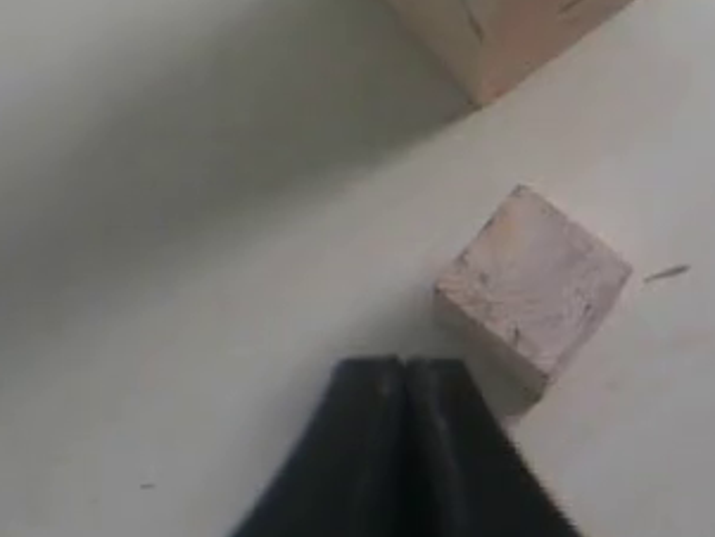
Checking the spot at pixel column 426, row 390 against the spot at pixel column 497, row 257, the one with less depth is the spot at pixel column 426, row 390.
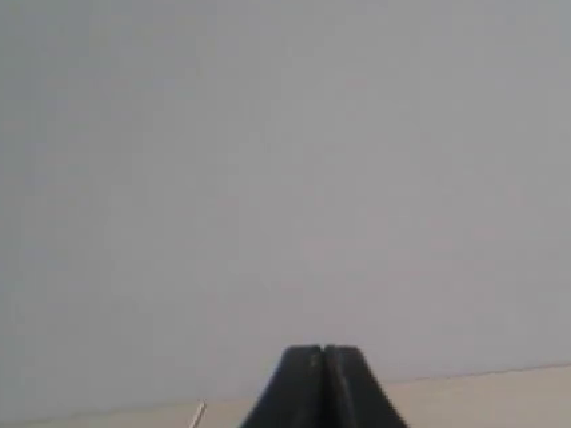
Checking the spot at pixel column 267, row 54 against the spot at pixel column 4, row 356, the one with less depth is the spot at pixel column 267, row 54.
